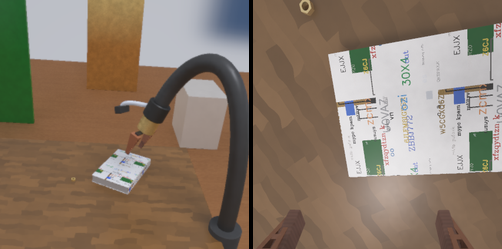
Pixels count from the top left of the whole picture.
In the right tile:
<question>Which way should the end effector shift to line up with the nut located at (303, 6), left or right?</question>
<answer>Going by the photo, left.</answer>
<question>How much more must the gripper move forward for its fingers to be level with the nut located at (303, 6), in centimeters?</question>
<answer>The nut located at (303, 6): 19.3 centimeters.</answer>
